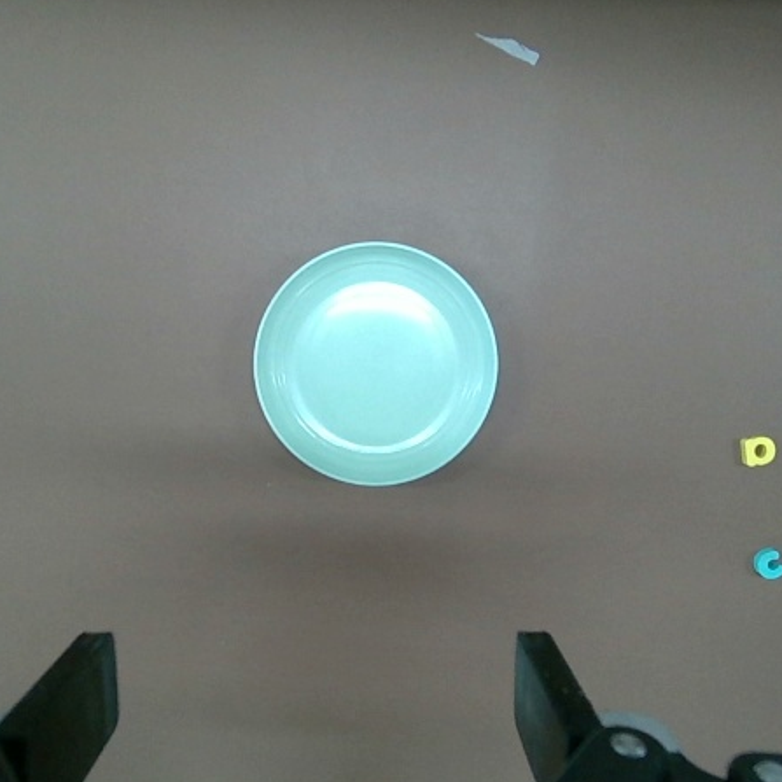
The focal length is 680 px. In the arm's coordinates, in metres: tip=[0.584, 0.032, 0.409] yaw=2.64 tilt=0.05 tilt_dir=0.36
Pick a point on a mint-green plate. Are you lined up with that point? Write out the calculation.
Mint-green plate: at (377, 357)
Going straight down, the gripper lands at: (365, 401)
Gap right in the image ~ 0.010 m
Gap up in the image ~ 0.038 m
Image right, in the arm's axes = (cos(yaw), sin(yaw)) = (cos(2.64), sin(2.64)) = (-0.877, 0.481)
Image up, in the arm's axes = (-sin(yaw), cos(yaw)) = (-0.481, -0.877)
Move = gap right * image right + gap up * image up = 0.010 * (-0.877, 0.481) + 0.038 * (-0.481, -0.877) = (-0.027, -0.029) m
New position = tip + move = (0.584, 0.032) + (-0.027, -0.029) = (0.557, 0.003) m
Length of the move = sqrt((-0.027)**2 + (-0.029)**2) = 0.040 m
Lined up (within 0.02 m)? 0.040 >= 0.02, so no
